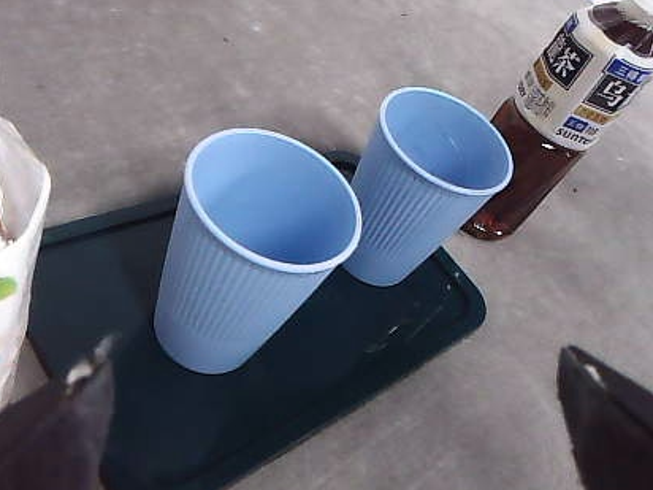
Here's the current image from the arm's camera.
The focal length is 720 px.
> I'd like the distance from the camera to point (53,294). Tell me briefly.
14.6 inches.
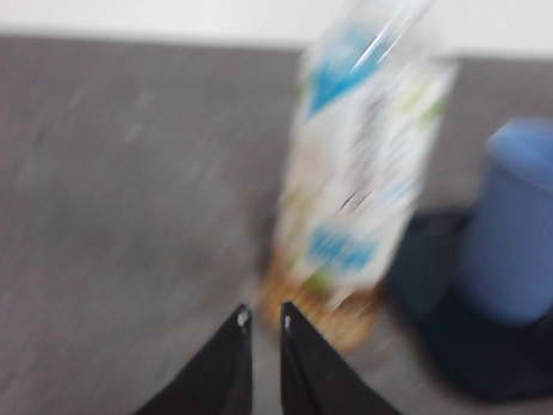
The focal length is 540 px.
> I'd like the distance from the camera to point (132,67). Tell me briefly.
23.2 inches.
